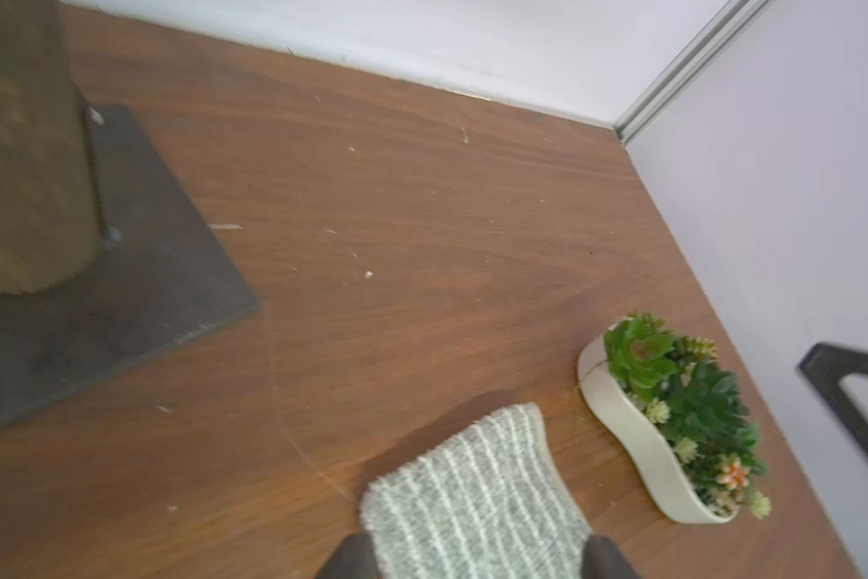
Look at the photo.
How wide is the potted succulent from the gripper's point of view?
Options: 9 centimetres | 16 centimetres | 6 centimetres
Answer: 9 centimetres
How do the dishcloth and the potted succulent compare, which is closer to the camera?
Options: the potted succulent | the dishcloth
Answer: the dishcloth
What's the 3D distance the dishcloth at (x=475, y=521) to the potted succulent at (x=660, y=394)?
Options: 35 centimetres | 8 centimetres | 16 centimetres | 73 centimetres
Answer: 16 centimetres
